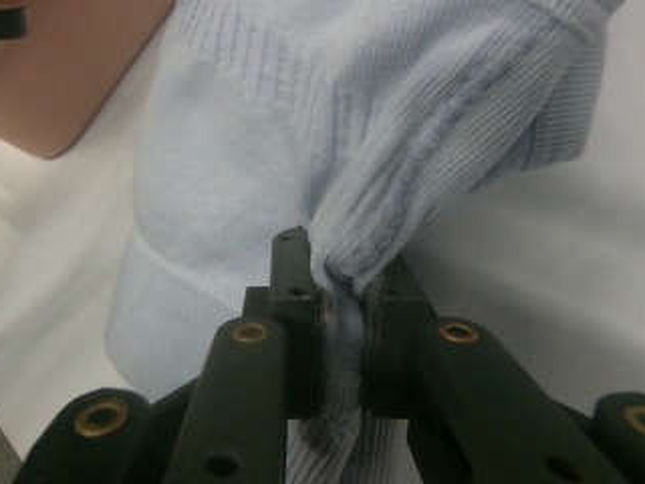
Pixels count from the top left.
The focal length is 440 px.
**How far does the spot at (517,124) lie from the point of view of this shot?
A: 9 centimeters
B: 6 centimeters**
A

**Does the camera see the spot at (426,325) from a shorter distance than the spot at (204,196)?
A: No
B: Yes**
B

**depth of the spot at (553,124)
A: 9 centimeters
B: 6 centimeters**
A

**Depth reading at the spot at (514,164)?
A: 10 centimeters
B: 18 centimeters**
A

